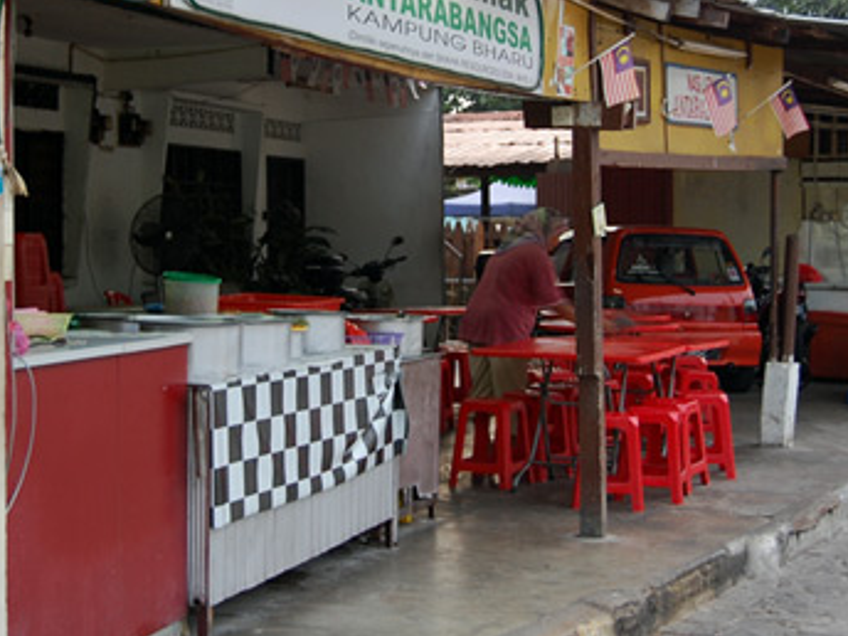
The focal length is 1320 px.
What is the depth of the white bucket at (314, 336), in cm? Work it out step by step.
Endpoints: (280, 315), (344, 315)
True span: about 31.8 cm
Apparent span = 344 - 280 = 64 px
Depth = focal length * true span / apparent span = 1320 * 31.8 / 64 = 655.9 cm
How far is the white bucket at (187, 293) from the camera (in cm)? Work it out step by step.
Endpoints: (161, 292), (220, 292)
True span: about 25.8 cm
Apparent span = 220 - 161 = 59 px
Depth = focal length * true span / apparent span = 1320 * 25.8 / 59 = 577.2 cm
